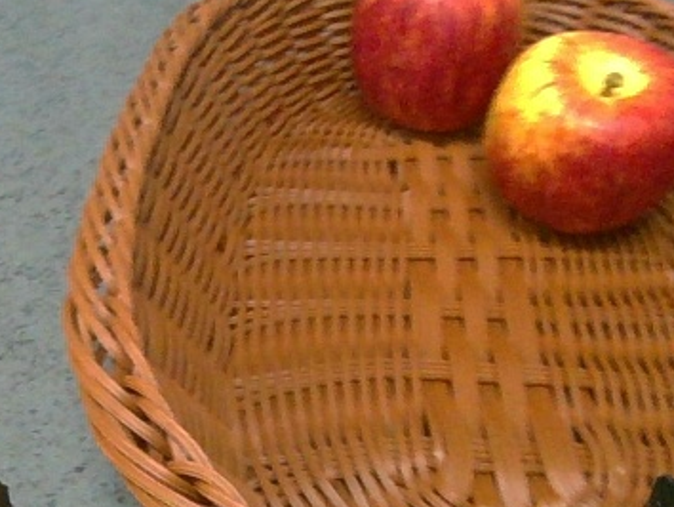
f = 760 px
### I want to add a text label beside the apple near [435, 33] on its side away from the gripper. Should it go to the right or left of the apple?
right

### Viewing the camera frame through a mirror by mistake, on which side of the gripper would the apple seem to be, left or right?
left

